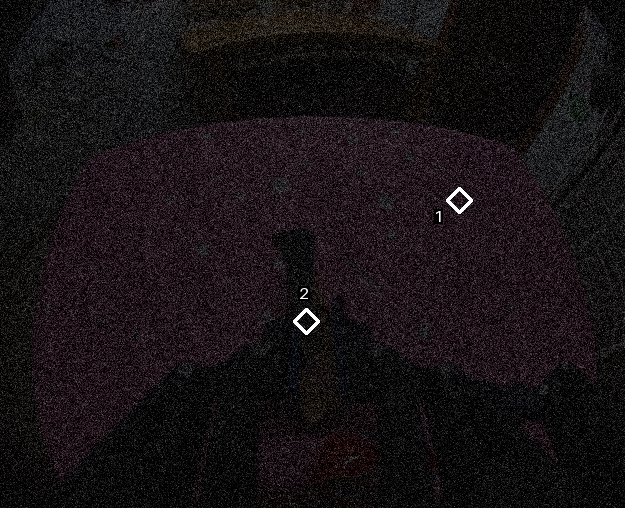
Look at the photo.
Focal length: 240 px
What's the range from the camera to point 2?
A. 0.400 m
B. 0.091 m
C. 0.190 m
B

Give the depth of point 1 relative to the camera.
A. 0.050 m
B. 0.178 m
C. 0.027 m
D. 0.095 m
B

